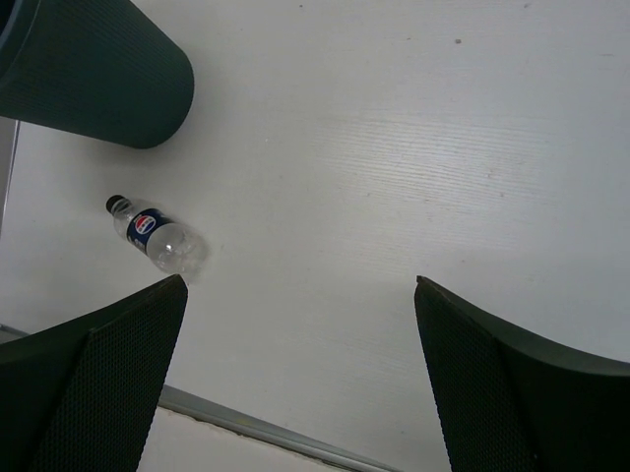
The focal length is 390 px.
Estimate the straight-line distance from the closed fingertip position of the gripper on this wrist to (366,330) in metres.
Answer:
0.309

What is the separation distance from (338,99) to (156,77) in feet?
0.740

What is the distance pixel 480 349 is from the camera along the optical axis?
0.296ft

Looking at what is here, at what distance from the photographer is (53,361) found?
0.075 m

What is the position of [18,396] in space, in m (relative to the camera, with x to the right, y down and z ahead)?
(-0.052, 0.027, 0.067)

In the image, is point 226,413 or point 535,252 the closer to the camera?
point 535,252

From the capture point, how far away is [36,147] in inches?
25.57

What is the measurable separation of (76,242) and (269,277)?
34.4cm

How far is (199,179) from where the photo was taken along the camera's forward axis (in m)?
0.531

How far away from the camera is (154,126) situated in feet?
1.684

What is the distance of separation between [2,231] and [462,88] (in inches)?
30.17

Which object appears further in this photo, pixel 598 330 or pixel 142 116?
pixel 142 116

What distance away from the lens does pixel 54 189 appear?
629 mm

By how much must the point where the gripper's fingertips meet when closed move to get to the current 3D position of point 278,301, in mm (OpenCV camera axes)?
(-40, 57, 330)

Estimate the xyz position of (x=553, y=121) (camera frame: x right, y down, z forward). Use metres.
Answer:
(0.242, -0.122, 0.387)

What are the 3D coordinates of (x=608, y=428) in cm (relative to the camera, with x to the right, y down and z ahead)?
(4.2, 2.7, 5.5)

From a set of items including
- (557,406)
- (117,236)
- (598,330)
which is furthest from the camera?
(117,236)

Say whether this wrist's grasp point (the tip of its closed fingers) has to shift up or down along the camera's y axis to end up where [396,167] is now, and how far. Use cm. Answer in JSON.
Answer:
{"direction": "up", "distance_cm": 10.1}

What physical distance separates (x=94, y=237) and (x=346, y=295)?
1.339 ft

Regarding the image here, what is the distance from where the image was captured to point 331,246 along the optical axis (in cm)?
46.0

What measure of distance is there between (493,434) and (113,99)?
0.487 metres

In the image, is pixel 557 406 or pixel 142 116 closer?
pixel 557 406

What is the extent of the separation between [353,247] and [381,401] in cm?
17.6

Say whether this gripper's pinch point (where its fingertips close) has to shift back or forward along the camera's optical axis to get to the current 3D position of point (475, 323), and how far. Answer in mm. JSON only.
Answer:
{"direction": "back", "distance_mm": 52}

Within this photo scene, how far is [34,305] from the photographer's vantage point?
629mm

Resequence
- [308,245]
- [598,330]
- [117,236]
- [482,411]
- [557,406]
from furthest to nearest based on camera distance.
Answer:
[117,236] > [308,245] > [598,330] > [482,411] > [557,406]

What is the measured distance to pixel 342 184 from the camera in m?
0.460
